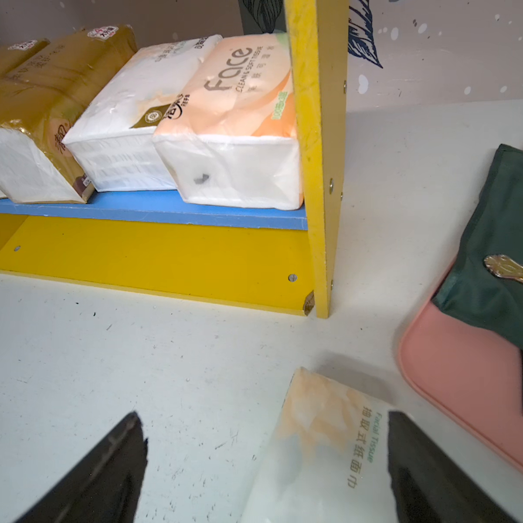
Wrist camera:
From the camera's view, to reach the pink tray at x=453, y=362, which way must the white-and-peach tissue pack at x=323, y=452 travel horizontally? Right.
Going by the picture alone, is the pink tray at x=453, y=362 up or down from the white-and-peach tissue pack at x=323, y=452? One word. Up.
